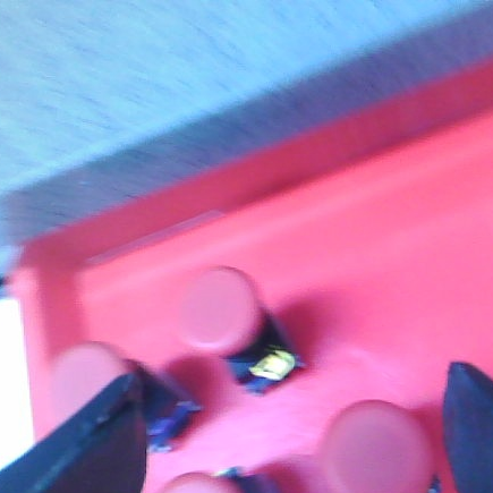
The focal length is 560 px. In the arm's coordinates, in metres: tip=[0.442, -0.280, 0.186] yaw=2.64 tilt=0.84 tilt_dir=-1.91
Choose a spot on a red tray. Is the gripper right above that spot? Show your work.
Red tray: at (473, 227)
Where the gripper would land: (347, 461)
Offset right in the image ≈ 0.066 m
Offset up in the image ≈ 0.121 m
Image right, in the arm's axes = (cos(yaw), sin(yaw)) = (cos(2.64), sin(2.64)) = (-0.877, 0.481)
Image up, in the arm's axes = (-sin(yaw), cos(yaw)) = (-0.481, -0.877)
Move = offset right × image right + offset up × image up = 0.066 × (-0.877, 0.481) + 0.121 × (-0.481, -0.877) = (-0.116, -0.074) m
Target = tip + move = (0.442, -0.280) + (-0.116, -0.074) = (0.326, -0.354) m
Length of the move = √((-0.116)² + (-0.074)²) = 0.138 m
Lined up (within 0.02 m)? 0.138 ≥ 0.02, so no
